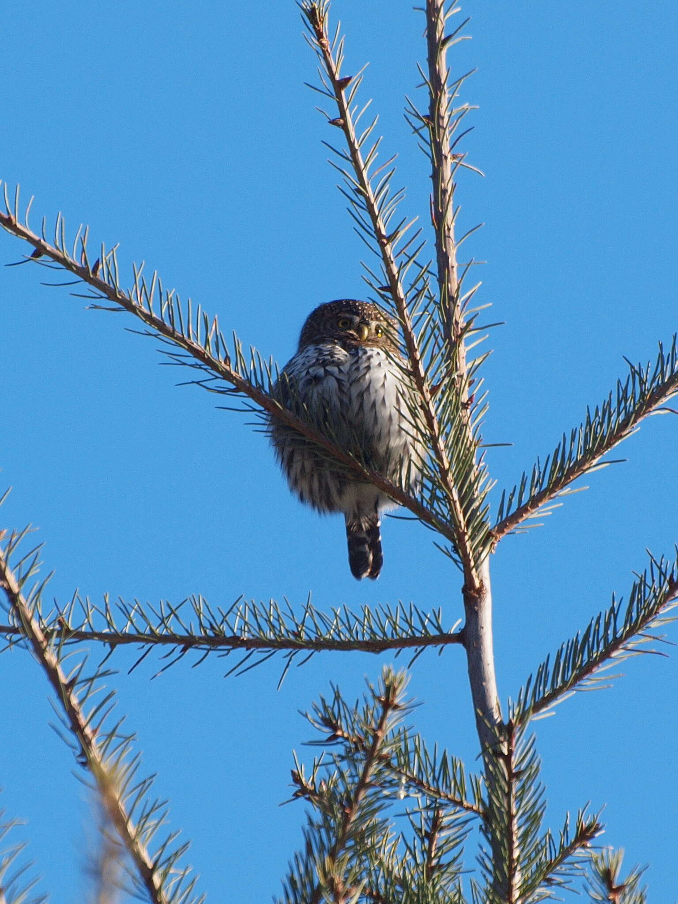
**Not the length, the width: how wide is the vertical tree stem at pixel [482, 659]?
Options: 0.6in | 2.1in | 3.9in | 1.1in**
0.6in

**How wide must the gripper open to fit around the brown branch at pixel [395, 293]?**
0.3in

